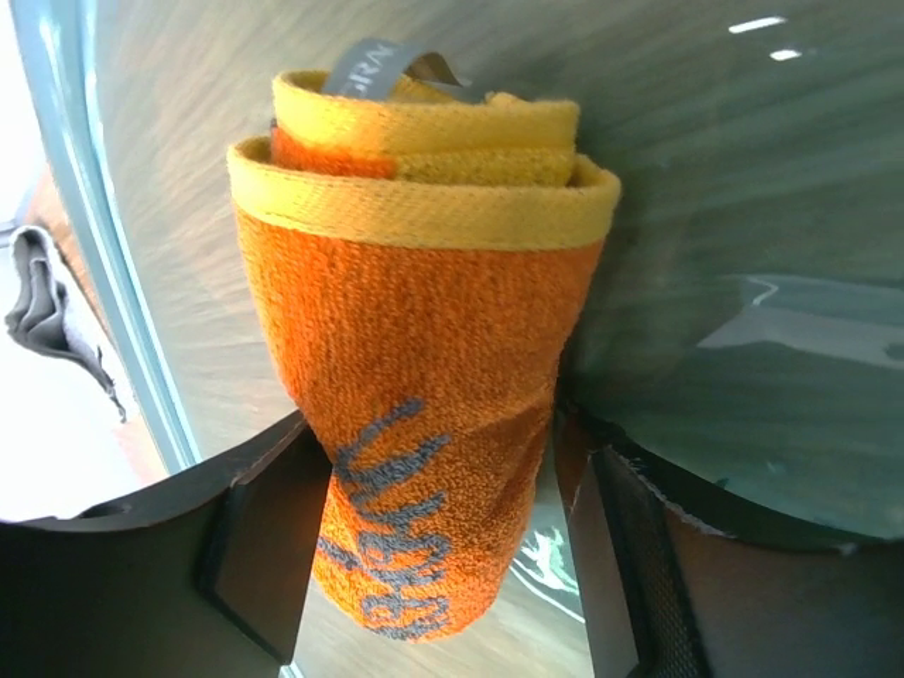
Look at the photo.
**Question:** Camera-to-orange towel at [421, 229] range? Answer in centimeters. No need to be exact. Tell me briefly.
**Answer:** Depth: 8 cm.

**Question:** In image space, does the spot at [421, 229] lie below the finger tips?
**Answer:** No.

